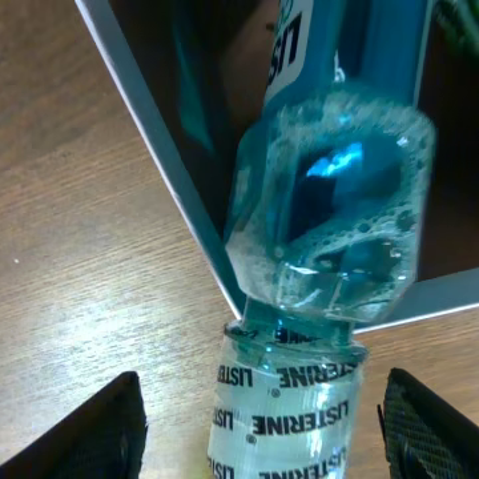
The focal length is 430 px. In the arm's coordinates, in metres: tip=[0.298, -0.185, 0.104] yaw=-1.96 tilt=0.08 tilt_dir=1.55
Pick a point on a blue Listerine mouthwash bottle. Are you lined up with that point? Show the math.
Blue Listerine mouthwash bottle: pixel (294, 417)
Where the gripper would land: (264, 392)
Error right in the image ≈ 0.006 m
Error up in the image ≈ 0.003 m
Image right, in the arm's axes = (cos(yaw), sin(yaw)) = (cos(-1.96), sin(-1.96)) = (-0.379, -0.925)
Image up, in the arm's axes = (-sin(yaw), cos(yaw)) = (0.925, -0.379)
Move = error right * image right + error up * image up = 0.006 * (-0.379, -0.925) + 0.003 * (0.925, -0.379) = (0.001, -0.007) m
Target = tip + move = (0.298, -0.185) + (0.001, -0.007) = (0.299, -0.192) m
Length of the move = sqrt(0.001^2 + (-0.007)^2) = 0.007 m
Lined up (within 0.02 m)? 0.007 < 0.02, so yes
